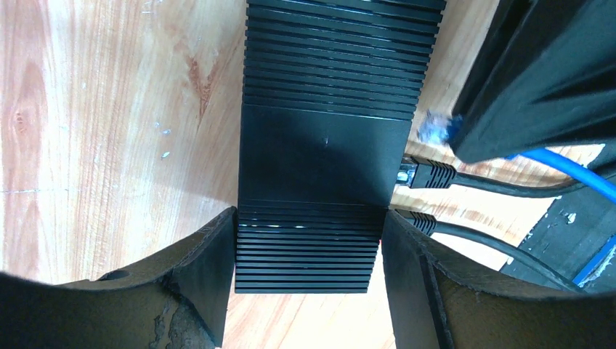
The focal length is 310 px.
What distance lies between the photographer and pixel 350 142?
0.123 m

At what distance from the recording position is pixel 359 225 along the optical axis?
139mm

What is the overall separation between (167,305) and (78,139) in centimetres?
10.3

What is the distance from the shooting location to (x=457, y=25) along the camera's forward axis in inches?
5.21

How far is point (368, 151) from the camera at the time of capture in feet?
0.412

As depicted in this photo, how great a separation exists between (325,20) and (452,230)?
0.130 metres

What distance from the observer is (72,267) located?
0.523ft

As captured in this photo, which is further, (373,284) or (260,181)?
(373,284)

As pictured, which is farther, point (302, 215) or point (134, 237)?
point (134, 237)

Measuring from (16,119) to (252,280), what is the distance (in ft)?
0.385

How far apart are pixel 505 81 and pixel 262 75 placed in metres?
0.074

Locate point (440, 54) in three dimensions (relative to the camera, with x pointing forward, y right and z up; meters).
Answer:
(0.137, 0.056, 0.054)

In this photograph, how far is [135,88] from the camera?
0.127 meters

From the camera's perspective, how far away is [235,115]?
0.449ft

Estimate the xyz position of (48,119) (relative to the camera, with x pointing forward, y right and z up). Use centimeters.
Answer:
(12.7, -10.9, 2.4)

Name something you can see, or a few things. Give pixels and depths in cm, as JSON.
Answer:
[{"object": "black ribbed switch", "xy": [326, 145], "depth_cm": 12.2}]

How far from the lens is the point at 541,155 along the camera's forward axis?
5.95 inches

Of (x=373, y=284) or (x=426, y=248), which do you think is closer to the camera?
(x=426, y=248)
